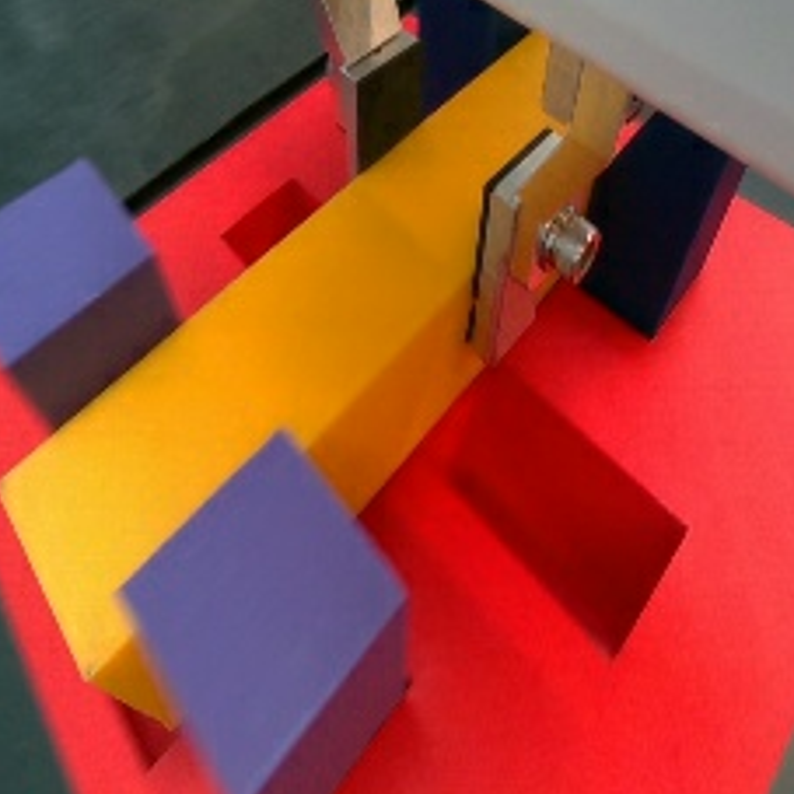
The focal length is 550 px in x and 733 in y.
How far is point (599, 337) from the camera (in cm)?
16.6
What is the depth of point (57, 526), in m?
0.095
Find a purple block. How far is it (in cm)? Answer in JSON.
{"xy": [271, 620], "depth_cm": 8.1}
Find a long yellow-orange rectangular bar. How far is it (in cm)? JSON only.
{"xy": [344, 337], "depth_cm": 11.3}
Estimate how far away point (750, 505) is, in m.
0.138
